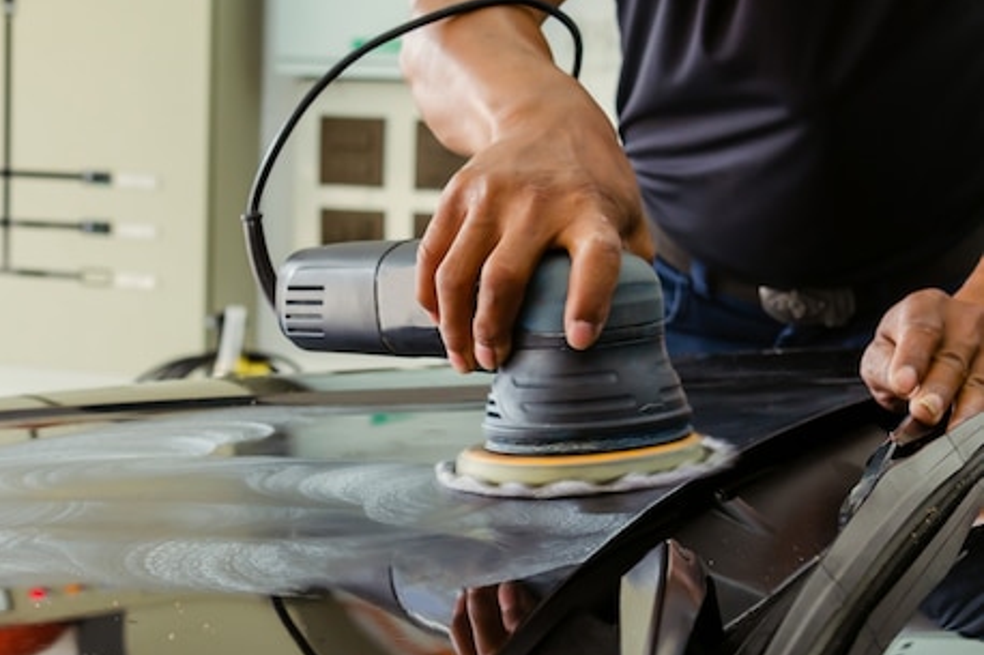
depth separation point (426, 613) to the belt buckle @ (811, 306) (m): 0.83
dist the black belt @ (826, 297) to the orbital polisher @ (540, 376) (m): 0.66
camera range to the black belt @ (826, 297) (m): 1.84
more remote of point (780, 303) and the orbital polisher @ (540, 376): point (780, 303)
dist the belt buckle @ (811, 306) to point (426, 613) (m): 0.89
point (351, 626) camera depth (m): 1.01
